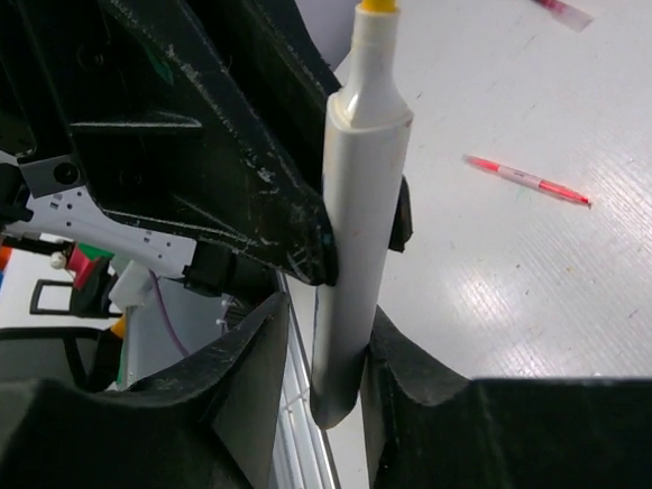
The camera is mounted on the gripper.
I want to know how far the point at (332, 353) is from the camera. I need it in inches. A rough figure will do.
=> 4in.
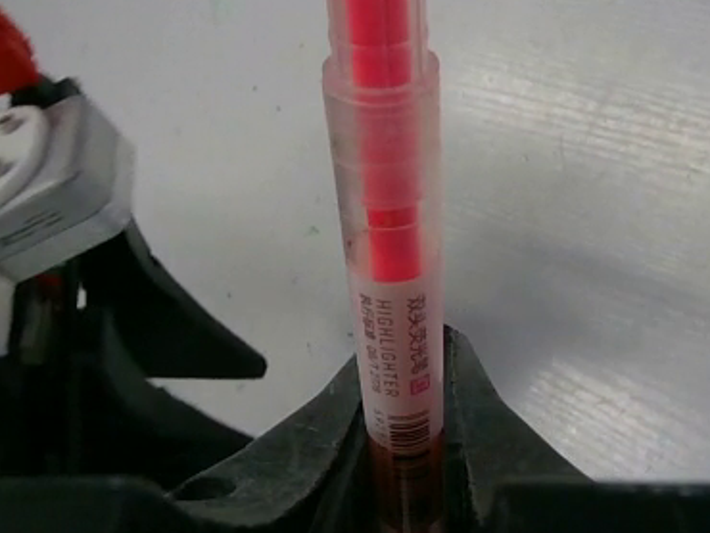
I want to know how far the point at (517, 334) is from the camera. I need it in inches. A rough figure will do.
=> 13in.
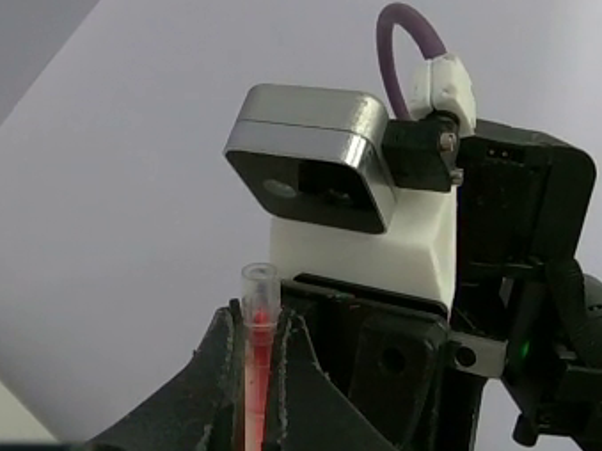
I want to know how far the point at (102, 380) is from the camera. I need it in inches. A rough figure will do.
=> 31in.
